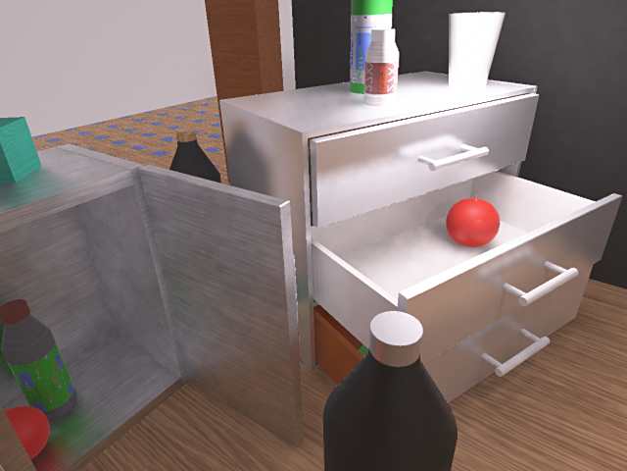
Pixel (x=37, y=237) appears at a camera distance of 0.552 m.
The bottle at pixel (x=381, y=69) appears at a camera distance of 0.546 m.
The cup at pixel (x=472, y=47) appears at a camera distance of 0.629 m.
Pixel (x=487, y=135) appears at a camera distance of 0.623 m.
